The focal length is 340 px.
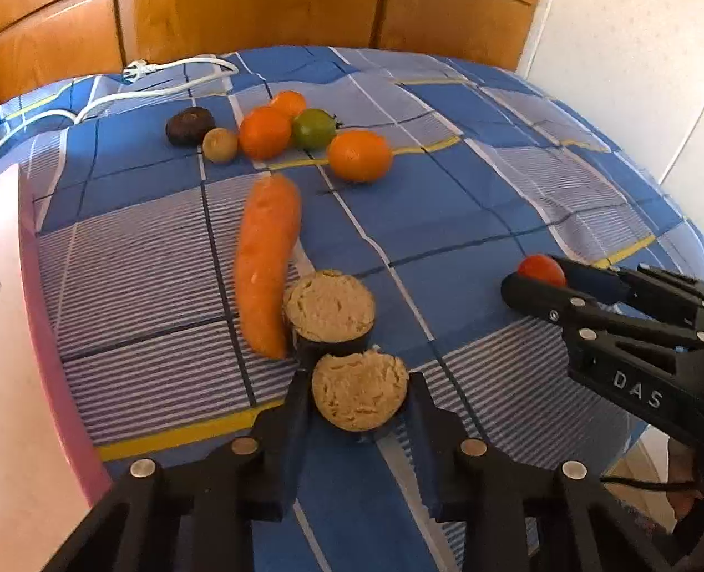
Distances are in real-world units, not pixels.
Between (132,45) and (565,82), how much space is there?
77.5cm

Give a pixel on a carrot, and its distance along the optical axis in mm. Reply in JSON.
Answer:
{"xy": [267, 266], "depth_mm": 138}

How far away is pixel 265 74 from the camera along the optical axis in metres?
0.321

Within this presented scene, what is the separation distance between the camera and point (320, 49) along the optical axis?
0.388 metres

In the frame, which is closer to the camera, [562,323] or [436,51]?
[562,323]

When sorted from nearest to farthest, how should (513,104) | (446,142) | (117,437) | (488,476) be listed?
(488,476)
(117,437)
(446,142)
(513,104)

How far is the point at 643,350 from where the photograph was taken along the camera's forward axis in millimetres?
84

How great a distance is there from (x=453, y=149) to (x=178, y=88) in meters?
0.256

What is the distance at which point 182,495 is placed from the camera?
62mm

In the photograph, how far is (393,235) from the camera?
0.183 meters

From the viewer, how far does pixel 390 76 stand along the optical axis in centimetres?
35.8

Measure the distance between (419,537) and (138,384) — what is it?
0.122m

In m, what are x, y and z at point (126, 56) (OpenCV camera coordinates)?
(-0.305, -0.312, 0.305)

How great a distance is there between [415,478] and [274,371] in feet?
0.220

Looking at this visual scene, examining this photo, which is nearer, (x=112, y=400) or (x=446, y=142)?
(x=112, y=400)

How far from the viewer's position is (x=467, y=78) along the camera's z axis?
41.4 centimetres

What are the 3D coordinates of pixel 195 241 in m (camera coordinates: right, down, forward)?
(-0.083, -0.024, 0.167)

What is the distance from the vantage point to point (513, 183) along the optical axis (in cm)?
23.7
